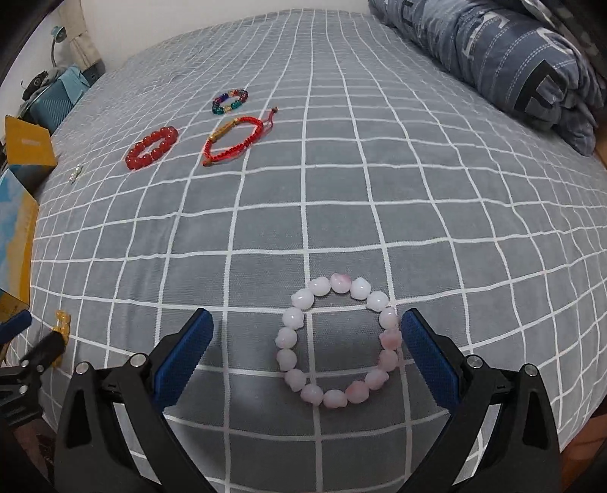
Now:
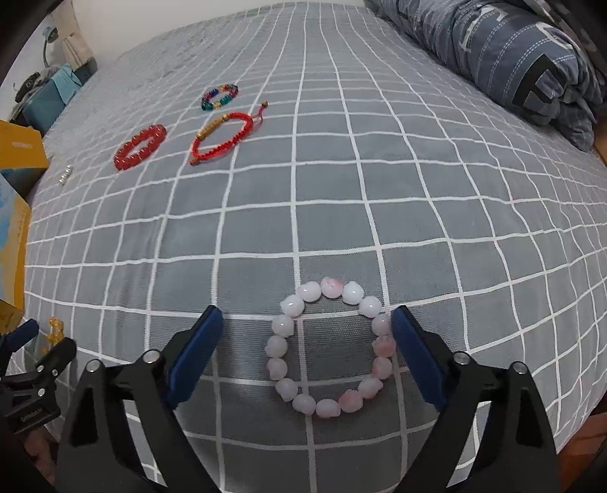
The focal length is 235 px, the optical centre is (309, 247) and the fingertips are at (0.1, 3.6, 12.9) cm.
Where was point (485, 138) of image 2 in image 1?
[486, 143]
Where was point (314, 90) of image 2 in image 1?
[322, 97]
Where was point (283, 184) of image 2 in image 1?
[293, 185]
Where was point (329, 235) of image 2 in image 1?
[337, 234]
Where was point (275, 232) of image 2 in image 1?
[285, 230]
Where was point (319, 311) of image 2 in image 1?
[327, 305]
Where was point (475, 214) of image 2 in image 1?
[476, 216]
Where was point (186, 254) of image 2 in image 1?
[199, 250]
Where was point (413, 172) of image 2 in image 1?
[417, 176]
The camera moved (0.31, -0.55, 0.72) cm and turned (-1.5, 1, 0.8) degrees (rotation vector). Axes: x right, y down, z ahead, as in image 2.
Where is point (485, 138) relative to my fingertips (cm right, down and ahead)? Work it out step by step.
Same point in image 1: (486, 143)
Lens distortion: too large to triangulate
Estimated depth ~ 18.2 cm
Right of the camera ~ 19.3 cm
Down from the camera ~ -11.9 cm
Offset = (right, down, depth) - fingertips = (19.3, -11.9, 18.2) - (0.1, 3.6, 12.9) = (19.2, -15.5, 5.3) cm
Would closing now pinch that exact spot? no
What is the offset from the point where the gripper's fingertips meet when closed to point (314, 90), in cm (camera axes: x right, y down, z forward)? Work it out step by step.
Same point in image 1: (322, 97)
Lens distortion: too large to triangulate
Estimated depth ~ 23.4 cm
Right of the camera ~ 0.6 cm
Down from the camera ~ -18.6 cm
Offset = (right, down, depth) - fingertips = (0.6, -18.6, 23.4) - (0.1, 3.6, 12.9) = (0.5, -22.2, 10.5) cm
Would closing now pinch that exact spot? no
